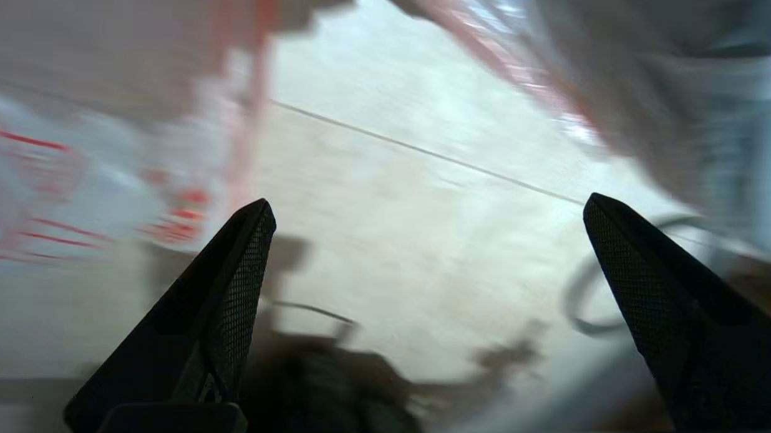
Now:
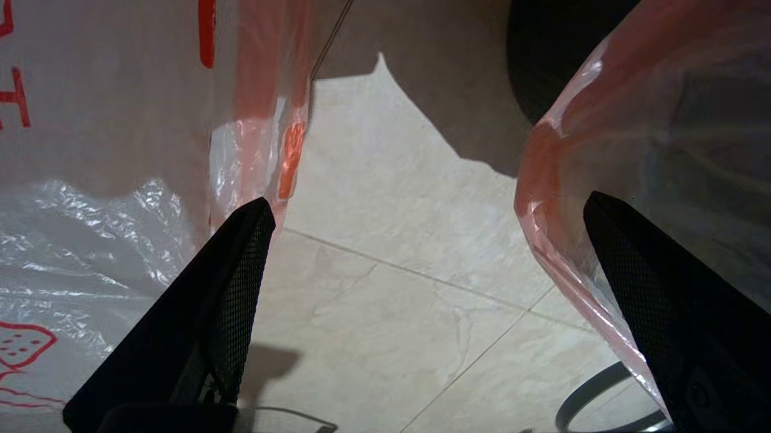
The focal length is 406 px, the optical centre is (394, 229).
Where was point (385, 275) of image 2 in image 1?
[375, 149]
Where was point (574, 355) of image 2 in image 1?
[569, 231]
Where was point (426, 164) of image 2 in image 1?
[396, 20]
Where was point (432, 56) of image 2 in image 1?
out of view
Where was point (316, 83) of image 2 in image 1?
out of view
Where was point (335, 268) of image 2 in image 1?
[328, 143]
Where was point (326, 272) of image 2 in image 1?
[320, 149]
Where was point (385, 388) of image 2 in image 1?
[394, 277]
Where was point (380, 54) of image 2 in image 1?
out of view
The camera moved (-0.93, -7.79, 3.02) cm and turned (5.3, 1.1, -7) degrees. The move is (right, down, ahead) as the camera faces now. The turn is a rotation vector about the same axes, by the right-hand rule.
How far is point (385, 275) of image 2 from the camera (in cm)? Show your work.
Same point in image 1: (375, 149)
Lens distortion: small
Corrected for the turn = (375, 149) rotated by (-5.3, -1.1, 7) degrees = (375, 185)
Disparity in y = 185 - 275 = -90 px
Pixels from centre = 185 - 229 = -44 px
Depth = (focal length * move down - pixels from centre * move ahead) / disparity = (406 * (-7.79) - (-44) * 3.02) / (-90) = (-3162.74 - (-132.88)) / (-90) = -3029.86 / (-90) = 33.7 cm
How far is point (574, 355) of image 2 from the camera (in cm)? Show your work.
Same point in image 1: (569, 231)
Lens distortion: small
Corrected for the turn = (569, 231) rotated by (-5.3, -1.1, 7) degrees = (557, 289)
Disparity in y = 289 - 355 = -66 px
Pixels from centre = 289 - 229 = 60 px
Depth = (focal length * move down - pixels from centre * move ahead) / disparity = (406 * (-7.79) - 60 * 3.02) / (-66) = (-3162.74 - 181.2) / (-66) = -3343.94 / (-66) = 50.7 cm
